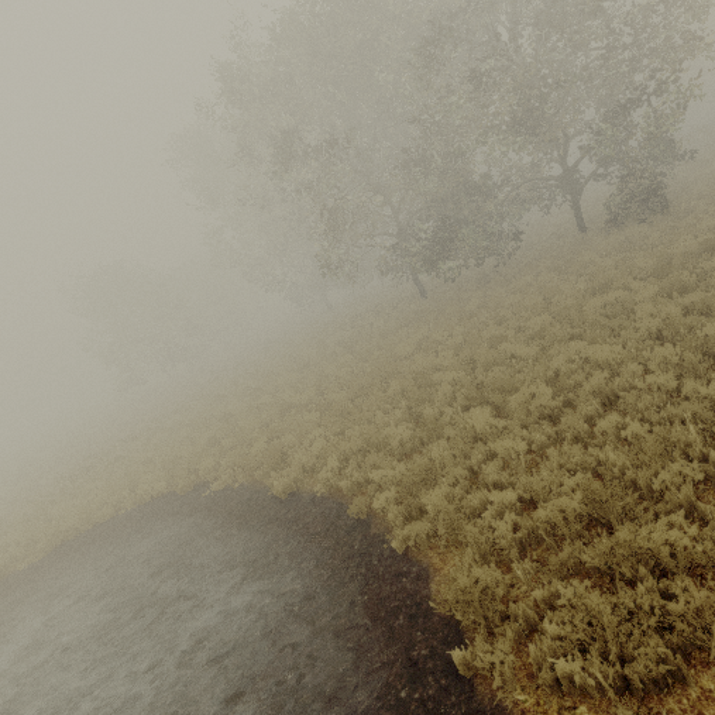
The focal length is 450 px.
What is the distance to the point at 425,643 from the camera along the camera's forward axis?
5.35 metres

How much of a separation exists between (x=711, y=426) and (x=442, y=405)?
5.35 meters

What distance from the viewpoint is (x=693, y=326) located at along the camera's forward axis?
8.81m

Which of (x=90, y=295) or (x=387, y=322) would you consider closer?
(x=387, y=322)

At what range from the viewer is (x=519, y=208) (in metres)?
22.9

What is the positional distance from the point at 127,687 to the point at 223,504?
15.9 feet

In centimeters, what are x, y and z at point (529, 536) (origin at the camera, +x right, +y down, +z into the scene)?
(223, 229, 582)

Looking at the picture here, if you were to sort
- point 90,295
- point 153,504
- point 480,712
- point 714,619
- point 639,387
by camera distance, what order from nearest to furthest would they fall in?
1. point 714,619
2. point 480,712
3. point 639,387
4. point 153,504
5. point 90,295

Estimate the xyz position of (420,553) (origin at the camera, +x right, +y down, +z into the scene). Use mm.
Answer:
(953, 2857, 6749)

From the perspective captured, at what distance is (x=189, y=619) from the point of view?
8.09 meters

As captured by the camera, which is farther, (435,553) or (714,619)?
(435,553)

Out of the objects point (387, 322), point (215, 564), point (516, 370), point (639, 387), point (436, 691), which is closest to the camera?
point (436, 691)

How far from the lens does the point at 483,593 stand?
201 inches

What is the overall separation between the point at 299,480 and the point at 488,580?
259 inches

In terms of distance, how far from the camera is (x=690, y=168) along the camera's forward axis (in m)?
25.6

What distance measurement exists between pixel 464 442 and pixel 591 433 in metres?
2.48

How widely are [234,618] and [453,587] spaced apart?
4306 mm

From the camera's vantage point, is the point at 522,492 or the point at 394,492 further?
the point at 394,492

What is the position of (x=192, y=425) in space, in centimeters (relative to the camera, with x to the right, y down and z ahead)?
(-703, 285, 2009)

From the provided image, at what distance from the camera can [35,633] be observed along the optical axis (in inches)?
403

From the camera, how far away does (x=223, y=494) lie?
1259cm

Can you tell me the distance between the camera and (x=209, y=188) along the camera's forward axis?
34.1m
